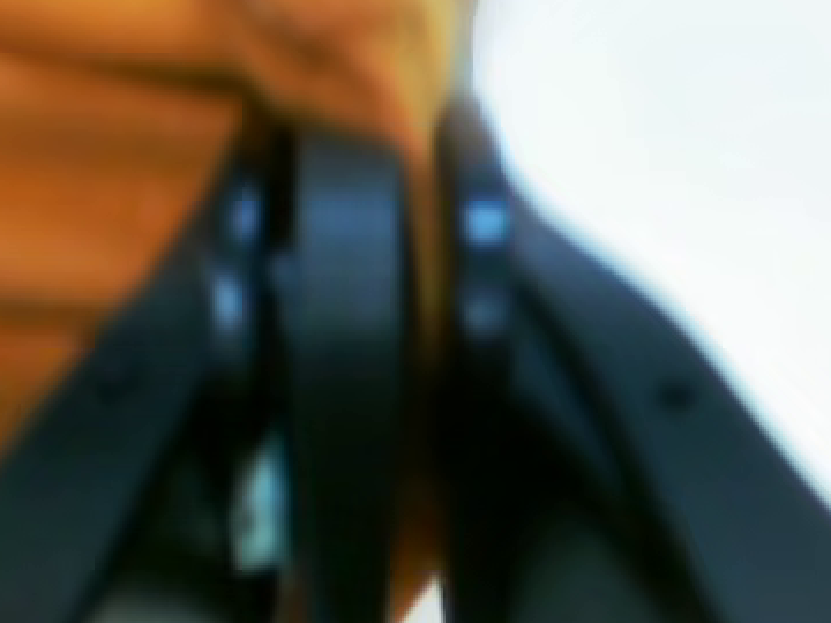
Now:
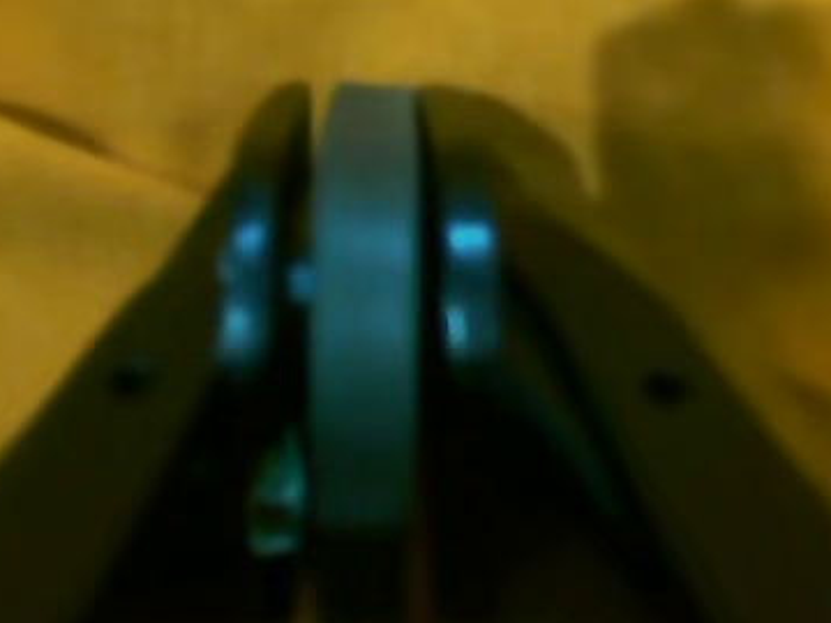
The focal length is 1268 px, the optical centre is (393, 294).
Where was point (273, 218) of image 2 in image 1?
on the gripper
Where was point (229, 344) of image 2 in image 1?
on the gripper
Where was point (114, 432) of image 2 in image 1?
on the gripper
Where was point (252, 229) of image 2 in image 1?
on the gripper
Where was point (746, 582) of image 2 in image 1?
on the gripper
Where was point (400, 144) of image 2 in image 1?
on the gripper
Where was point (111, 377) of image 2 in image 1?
on the gripper
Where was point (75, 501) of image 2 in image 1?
on the gripper
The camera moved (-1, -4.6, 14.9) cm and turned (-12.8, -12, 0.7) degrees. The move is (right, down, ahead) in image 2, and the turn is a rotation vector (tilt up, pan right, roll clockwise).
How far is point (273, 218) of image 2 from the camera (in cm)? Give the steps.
In image 1: it moves with the camera, so can't triangulate
Depth by eye: about 9.5 cm
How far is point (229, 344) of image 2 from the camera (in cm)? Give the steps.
In image 1: it moves with the camera, so can't triangulate
Depth by eye: about 8.6 cm
